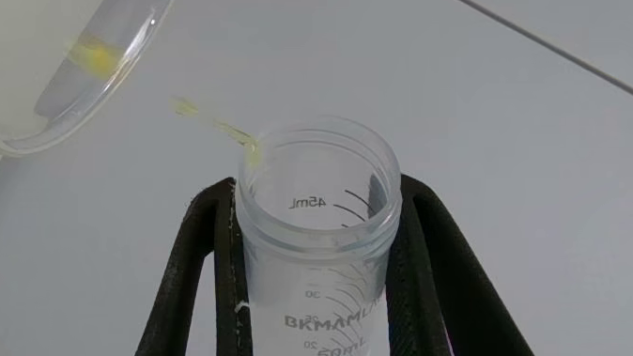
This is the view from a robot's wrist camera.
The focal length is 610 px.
What's the as-the-crow-flies distance from point (9, 353) to the emptied tube at pixel (317, 282)? Tell me briefly.
The direct distance between point (9, 353) and the emptied tube at pixel (317, 282) works out to 0.258m.
What's the as-the-crow-flies distance from point (155, 268) to point (167, 227)? Tell me briefly.
The direct distance between point (155, 268) and point (167, 227) works out to 0.025m.
What's the as-the-crow-flies distance from point (351, 278) to point (58, 198)? Tell me briefly.
The direct distance between point (351, 278) and point (58, 198) works out to 0.256m.
What's the as-the-crow-flies distance from point (521, 119) to point (171, 69)? Tell me briefly.
The direct distance between point (521, 119) and point (171, 69) works out to 0.228m.
